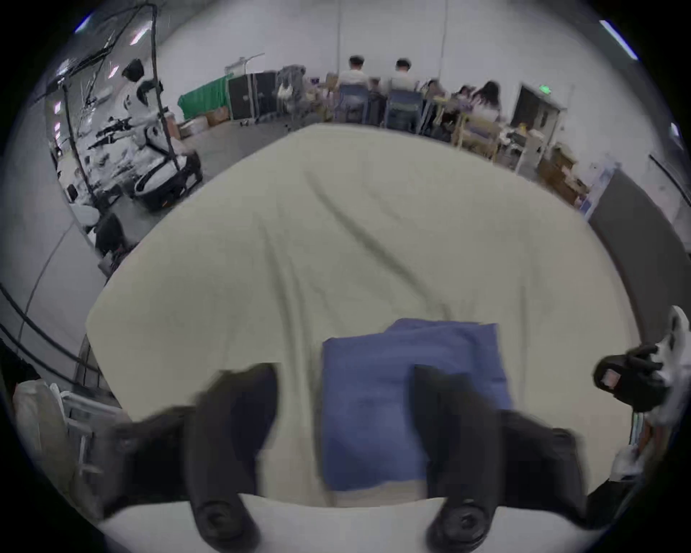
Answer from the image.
1. Find the depth of the point at <232, 156>. No need to be exact.
It's roughly 2267 mm from the lens.
2. Quick check: how far is the point at <424, 216> from the point at <459, 206>? No need to be exact.
About 157 mm, straight-line.
3. Measure the straight-line distance from the point at <469, 212> to the point at <444, 233>. No need to be exact.
Estimated: 176 mm.
4. Between the point at <424, 216> and the point at <397, 247>, what's closest to the camera?
I'd say the point at <397, 247>.
5. How much distance separates the camera from the point at <496, 261>? No need to be exact.
I'd say 386 mm.
6. Distance of the point at <444, 233> from the lens? No need to be exact.
429 mm or so.
7. I'd like the distance from the camera to the point at <469, 212>. No need to be exact.
Around 504 mm.
